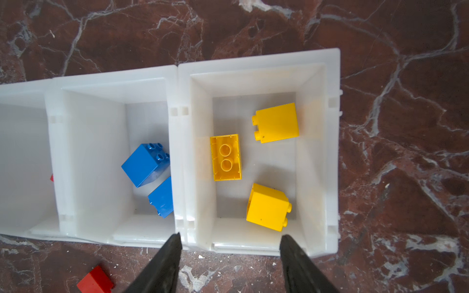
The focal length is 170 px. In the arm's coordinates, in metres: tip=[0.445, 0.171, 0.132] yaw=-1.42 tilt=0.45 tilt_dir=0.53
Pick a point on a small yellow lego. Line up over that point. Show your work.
Small yellow lego: at (269, 205)
Spot straight below the gripper: (243, 184)
Offset right in the image ≈ 0.030 m
Offset up in the image ≈ -0.012 m
Image right, in the arm's axes = (cos(yaw), sin(yaw)) = (cos(-1.42), sin(-1.42)) = (0.150, -0.989)
Image up, in the arm's axes = (-sin(yaw), cos(yaw)) = (0.989, 0.150)
Move = offset right * image right + offset up * image up = 0.030 * (0.150, -0.989) + (-0.012) * (0.989, 0.150) = (-0.007, -0.031) m
New position = tip + move = (0.445, 0.171) + (-0.007, -0.031) = (0.438, 0.140) m
Distance to move = sqrt((-0.007)^2 + (-0.031)^2) = 0.032 m
Lined up to begin with (within 0.02 m)? 0.032 >= 0.02, so no
